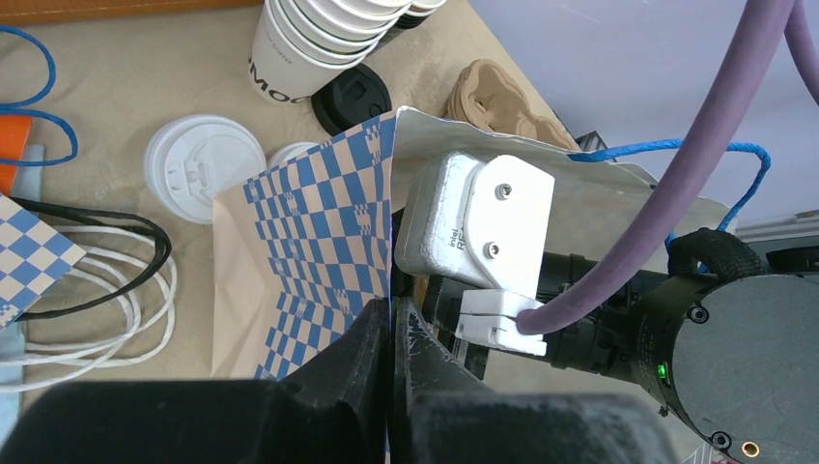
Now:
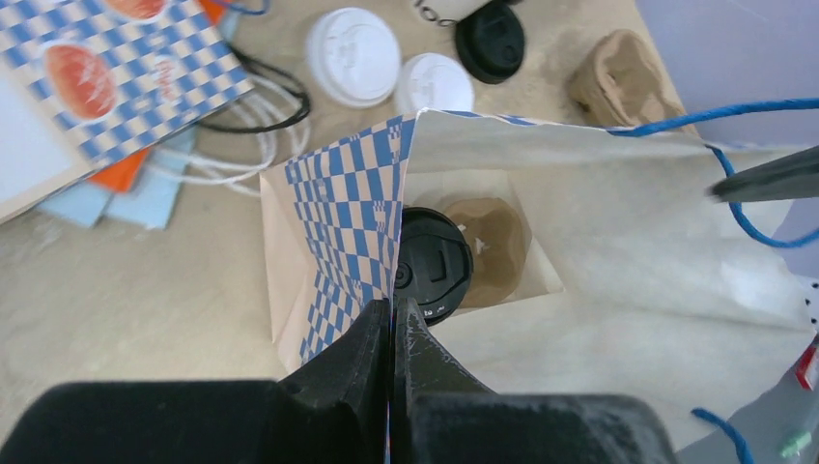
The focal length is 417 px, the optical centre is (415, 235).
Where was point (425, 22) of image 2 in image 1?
[277, 102]
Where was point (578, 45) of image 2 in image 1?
[440, 78]
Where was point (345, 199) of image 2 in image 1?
moved
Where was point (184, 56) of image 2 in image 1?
out of view
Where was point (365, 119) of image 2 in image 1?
hidden
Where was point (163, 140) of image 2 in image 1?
out of view
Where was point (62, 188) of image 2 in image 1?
out of view
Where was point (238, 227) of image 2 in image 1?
hidden
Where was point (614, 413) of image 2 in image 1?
on the gripper
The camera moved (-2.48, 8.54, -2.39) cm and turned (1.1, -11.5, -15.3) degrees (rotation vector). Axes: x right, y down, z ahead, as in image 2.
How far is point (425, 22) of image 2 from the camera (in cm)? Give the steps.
In image 1: (277, 102)
Lens distortion: small
Without the rotation = (277, 102) rotated by (-1.1, 11.5, 15.3) degrees = (401, 96)
Parallax in y = 96 - 22 = 74 px
Pixels from centre = 96 - 235 = -139 px
Depth = (focal length * move down - pixels from centre * move ahead) / parallax = (417 * 8.54 - (-139) * (-2.39)) / 74 = (3561.18 - 332.21) / 74 = 3228.97 / 74 = 43.6 cm
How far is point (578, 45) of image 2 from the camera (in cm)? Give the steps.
In image 1: (440, 78)
Lens distortion: small
Without the rotation = (440, 78) rotated by (-1.1, 11.5, 15.3) degrees = (566, 104)
Parallax in y = 104 - 45 = 59 px
Pixels from centre = 104 - 235 = -131 px
Depth = (focal length * move down - pixels from centre * move ahead) / parallax = (417 * 8.54 - (-131) * (-2.39)) / 59 = (3561.18 - 313.09) / 59 = 3248.09 / 59 = 55.1 cm
